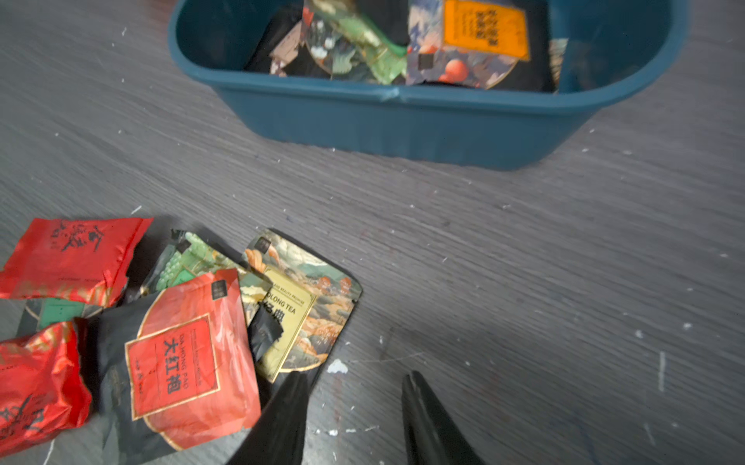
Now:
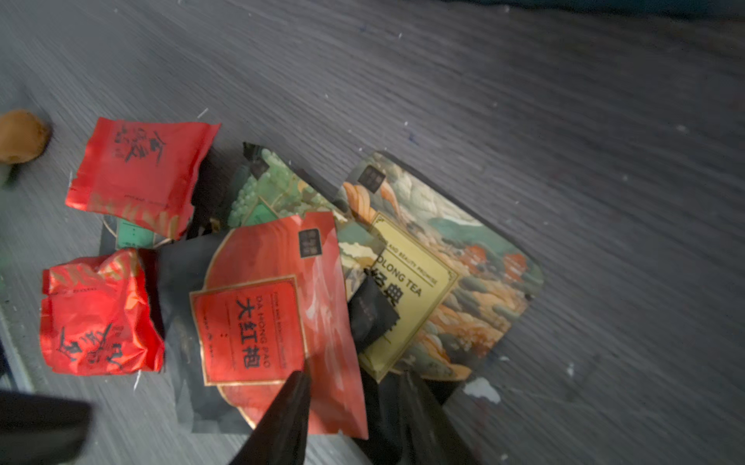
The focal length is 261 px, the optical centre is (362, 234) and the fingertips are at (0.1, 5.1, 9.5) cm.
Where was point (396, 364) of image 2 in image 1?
[284, 365]
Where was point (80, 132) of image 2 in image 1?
[4, 231]
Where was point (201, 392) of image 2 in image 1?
[128, 428]
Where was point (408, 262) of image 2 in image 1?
[286, 293]
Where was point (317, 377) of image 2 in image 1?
[223, 385]
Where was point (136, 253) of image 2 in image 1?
[70, 322]
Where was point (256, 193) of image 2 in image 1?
[180, 263]
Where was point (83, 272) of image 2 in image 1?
[6, 352]
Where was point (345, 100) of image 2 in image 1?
[246, 198]
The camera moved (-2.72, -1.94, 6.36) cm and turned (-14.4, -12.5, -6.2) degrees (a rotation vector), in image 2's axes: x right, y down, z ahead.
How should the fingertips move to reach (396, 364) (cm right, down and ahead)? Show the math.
In image 1: (284, 365)
Lens distortion: small
Without the rotation = (284, 365) rotated by (14.4, 12.5, 6.2) degrees = (338, 282)
Shift in y = 282 − 364 = -82 px
Pixels from centre = 282 − 234 = 48 px
Depth = (focal length × move down − pixels from centre × move ahead) / shift = (261 × (-1.94) − 48 × 6.36) / (-82) = (-506.34 − 305.28) / (-82) = -811.62 / (-82) = 9.9 cm
Right of the camera ≈ 1.3 cm
Down from the camera ≈ 4.6 cm
From the fingertips = (right, down, depth) − fingertips = (1.3, 4.6, 9.9) − (0.1, 5.1, 9.5) = (1.2, -0.5, 0.4) cm
Would the fingertips close on that exact spot? maybe
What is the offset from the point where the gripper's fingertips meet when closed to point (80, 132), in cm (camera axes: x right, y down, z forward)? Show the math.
In image 1: (4, 231)
Lens distortion: small
Without the rotation = (4, 231) rotated by (14.4, 12.5, 6.2) degrees = (125, 142)
Shift in x = 125 − 80 = 45 px
Pixels from centre = 125 − 362 = -237 px
Depth = (focal length × move right − pixels from centre × move ahead) / shift = (261 × (-2.72) − (-237) × 6.36) / 45 = (-709.92 − (-1507.32)) / 45 = 797.4 / 45 = 17.7 cm
Right of the camera ≈ -19.2 cm
Down from the camera ≈ -6.5 cm
From the fingertips = (right, down, depth) − fingertips = (-19.2, -6.5, 17.7) − (0.1, 5.1, 9.5) = (-19.3, -11.6, 8.2) cm
Would the fingertips close on that exact spot? no
